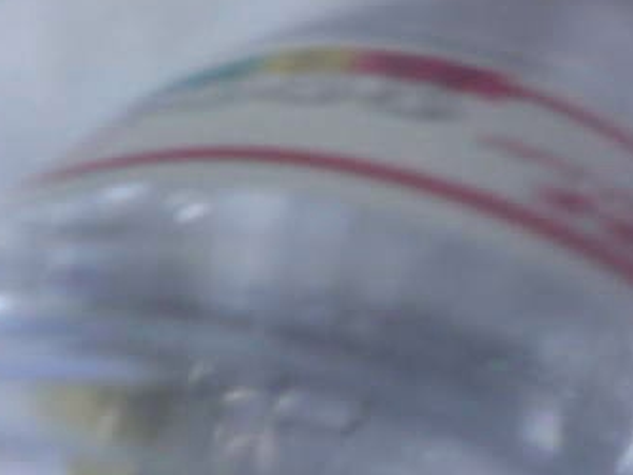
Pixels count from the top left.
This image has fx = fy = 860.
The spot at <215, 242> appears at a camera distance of 0.106 metres.
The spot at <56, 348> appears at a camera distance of 0.120 metres.
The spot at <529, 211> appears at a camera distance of 0.096 metres.
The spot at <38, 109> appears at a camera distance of 0.110 metres.
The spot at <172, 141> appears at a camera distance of 0.105 metres.
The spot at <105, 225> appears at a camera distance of 0.111 metres.
